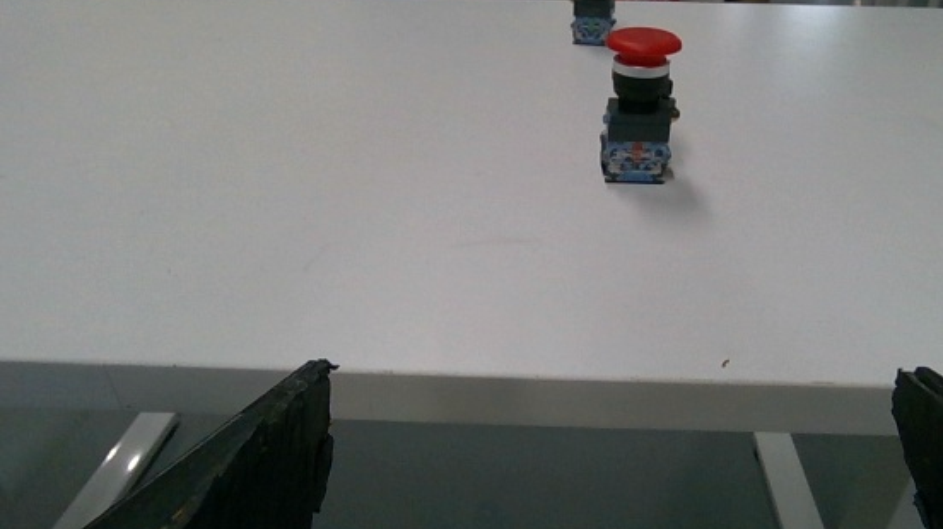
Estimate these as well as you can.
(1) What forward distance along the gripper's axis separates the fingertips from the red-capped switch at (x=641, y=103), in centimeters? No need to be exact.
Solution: around 26 centimeters
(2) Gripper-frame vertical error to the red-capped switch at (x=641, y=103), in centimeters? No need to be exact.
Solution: 5 centimeters down
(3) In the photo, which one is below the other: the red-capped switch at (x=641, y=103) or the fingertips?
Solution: the fingertips
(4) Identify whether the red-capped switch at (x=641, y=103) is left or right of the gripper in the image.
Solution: right
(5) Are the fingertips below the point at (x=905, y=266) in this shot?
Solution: yes
